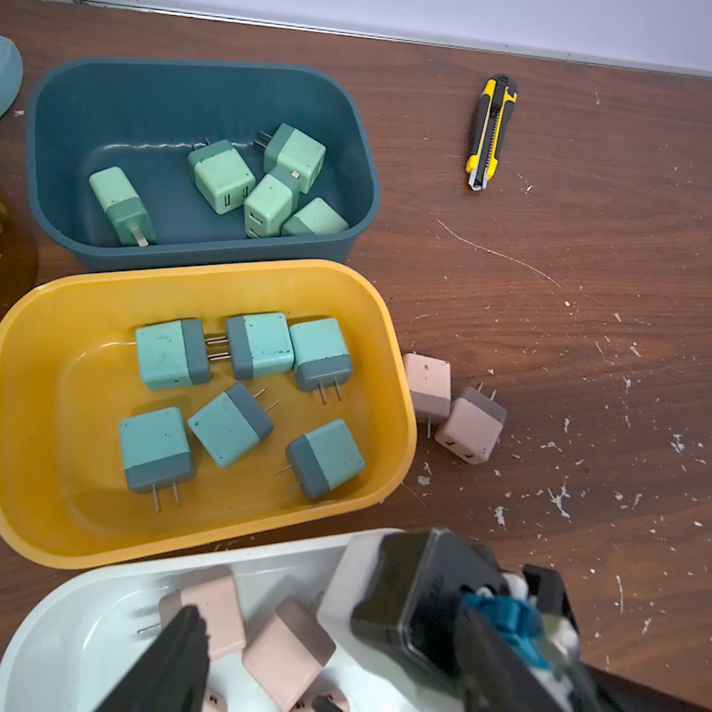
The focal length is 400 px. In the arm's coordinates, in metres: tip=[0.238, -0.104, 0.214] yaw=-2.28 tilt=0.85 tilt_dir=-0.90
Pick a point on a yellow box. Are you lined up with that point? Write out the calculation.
Yellow box: at (18, 371)
Going straight down, the gripper lands at: (263, 571)
Offset right in the image ~ -0.157 m
Offset up in the image ~ 0.109 m
Image right, in the arm's axes = (cos(yaw), sin(yaw)) = (cos(-2.28), sin(-2.28)) = (-0.651, -0.759)
Image up, in the arm's axes = (-sin(yaw), cos(yaw)) = (0.759, -0.651)
Move = offset right * image right + offset up * image up = -0.157 * (-0.651, -0.759) + 0.109 * (0.759, -0.651) = (0.185, 0.048) m
Target = tip + move = (0.238, -0.104) + (0.185, 0.048) = (0.423, -0.056) m
Length of the move = sqrt(0.185**2 + 0.048**2) = 0.191 m
Lined up (within 0.02 m)? 0.191 >= 0.02, so no
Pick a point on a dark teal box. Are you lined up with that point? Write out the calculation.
Dark teal box: at (48, 122)
Going straight down, the gripper lands at: (263, 571)
Offset right in the image ~ -0.174 m
Offset up in the image ~ 0.288 m
Image right, in the arm's axes = (cos(yaw), sin(yaw)) = (cos(-2.28), sin(-2.28)) = (-0.651, -0.759)
Image up, in the arm's axes = (-sin(yaw), cos(yaw)) = (0.759, -0.651)
Move = offset right * image right + offset up * image up = -0.174 * (-0.651, -0.759) + 0.288 * (0.759, -0.651) = (0.332, -0.055) m
Target = tip + move = (0.238, -0.104) + (0.332, -0.055) = (0.570, -0.159) m
Length of the move = sqrt(0.332**2 + (-0.055)**2) = 0.337 m
Lined up (within 0.02 m)? 0.337 >= 0.02, so no
